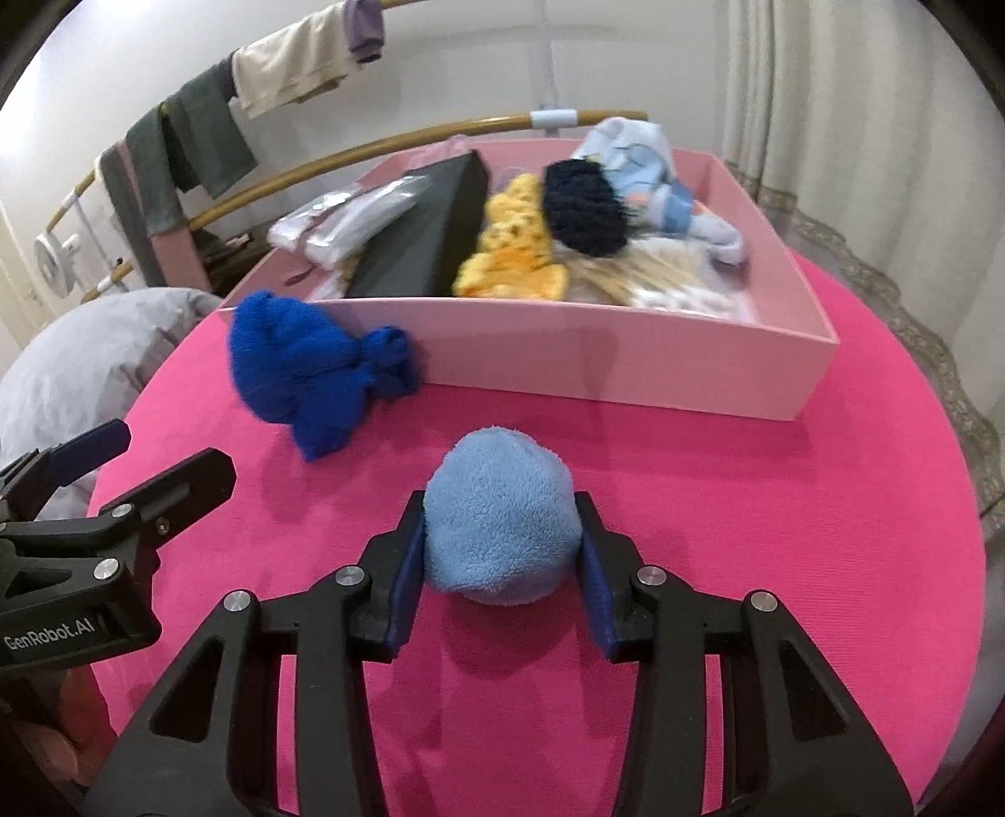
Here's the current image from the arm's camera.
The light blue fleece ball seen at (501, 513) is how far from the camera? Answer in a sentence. From the lens, the light blue fleece ball seen at (501, 513) is about 4 in away.
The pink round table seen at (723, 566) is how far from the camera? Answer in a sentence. From the lens, the pink round table seen at (723, 566) is about 4 in away.
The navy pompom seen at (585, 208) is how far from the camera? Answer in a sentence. From the lens, the navy pompom seen at (585, 208) is about 6 in away.
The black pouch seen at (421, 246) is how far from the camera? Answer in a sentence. From the lens, the black pouch seen at (421, 246) is about 7 in away.
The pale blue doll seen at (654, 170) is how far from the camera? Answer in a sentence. From the lens, the pale blue doll seen at (654, 170) is about 7 in away.
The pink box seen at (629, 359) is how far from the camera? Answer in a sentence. From the lens, the pink box seen at (629, 359) is about 5 in away.
